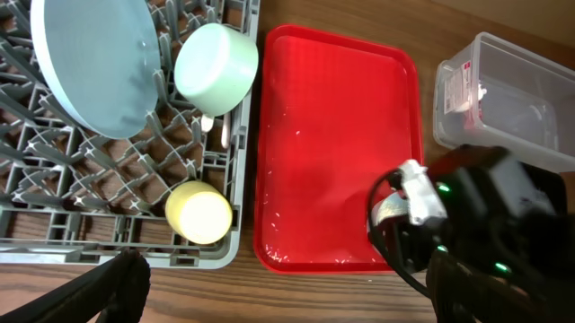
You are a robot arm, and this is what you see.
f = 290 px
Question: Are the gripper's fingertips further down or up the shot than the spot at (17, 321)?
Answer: up

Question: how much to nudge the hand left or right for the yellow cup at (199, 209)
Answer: 9.4cm to the left

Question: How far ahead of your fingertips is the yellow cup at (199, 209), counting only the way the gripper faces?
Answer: 18.5cm

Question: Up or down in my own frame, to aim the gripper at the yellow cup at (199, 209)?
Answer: down

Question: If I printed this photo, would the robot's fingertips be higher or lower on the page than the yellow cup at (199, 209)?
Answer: lower

